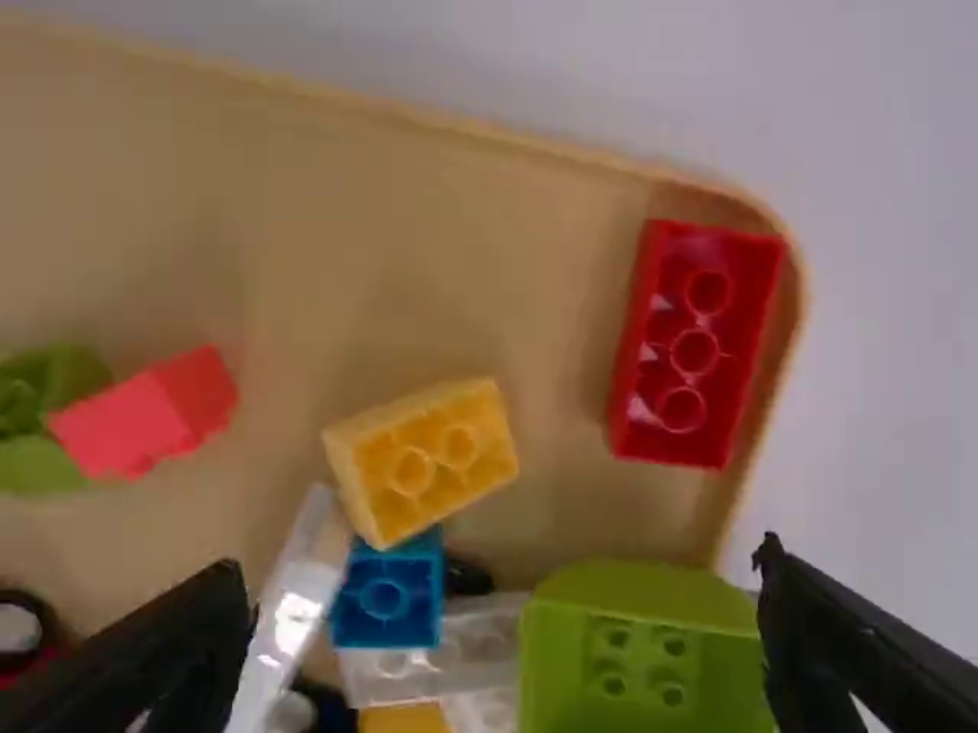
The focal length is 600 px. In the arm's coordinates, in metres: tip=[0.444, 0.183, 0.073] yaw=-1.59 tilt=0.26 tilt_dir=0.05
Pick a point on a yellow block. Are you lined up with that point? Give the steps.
Yellow block: pixel (420, 457)
Where the gripper would land: (509, 432)
Error right in the picture ≈ -0.024 m
Error up in the picture ≈ -0.003 m
Picture right, in the arm's axes = (cos(yaw), sin(yaw)) = (cos(-1.59), sin(-1.59)) = (-0.019, -1.000)
Picture up, in the arm's axes = (-sin(yaw), cos(yaw)) = (1.000, -0.019)
Move = error right * picture right + error up * picture up = -0.024 * (-0.019, -1.000) + (-0.003) * (1.000, -0.019) = (-0.003, 0.024) m
Goal = tip + move = (0.444, 0.183) + (-0.003, 0.024) = (0.441, 0.207) m
Length of the move = sqrt((-0.003)^2 + 0.024^2) = 0.024 m
Lined up (within 0.02 m)? 0.024 >= 0.02, so no
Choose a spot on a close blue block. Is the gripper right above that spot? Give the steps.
Close blue block: pixel (388, 594)
Where the gripper would land: (509, 432)
Error right in the picture ≈ -0.035 m
Error up in the picture ≈ -0.046 m
Picture right, in the arm's axes = (cos(yaw), sin(yaw)) = (cos(-1.59), sin(-1.59)) = (-0.019, -1.000)
Picture up, in the arm's axes = (-sin(yaw), cos(yaw)) = (1.000, -0.019)
Move = error right * picture right + error up * picture up = -0.035 * (-0.019, -1.000) + (-0.046) * (1.000, -0.019) = (-0.045, 0.036) m
Goal = tip + move = (0.444, 0.183) + (-0.045, 0.036) = (0.399, 0.219) m
Length of the move = sqrt((-0.045)^2 + 0.036^2) = 0.058 m
Lined up (within 0.02 m)? 0.058 >= 0.02, so no
